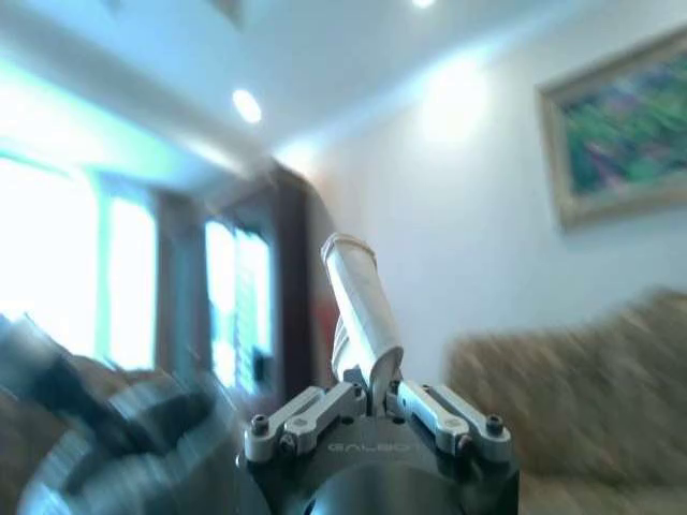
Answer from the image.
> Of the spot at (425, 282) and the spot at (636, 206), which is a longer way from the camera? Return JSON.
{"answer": "spot at (425, 282)"}
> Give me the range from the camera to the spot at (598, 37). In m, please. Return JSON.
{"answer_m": 1.96}
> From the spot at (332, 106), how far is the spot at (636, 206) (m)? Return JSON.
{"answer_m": 2.14}
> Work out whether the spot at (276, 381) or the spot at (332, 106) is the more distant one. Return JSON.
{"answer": "spot at (332, 106)"}
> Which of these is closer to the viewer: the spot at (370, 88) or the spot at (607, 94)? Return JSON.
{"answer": "spot at (607, 94)"}
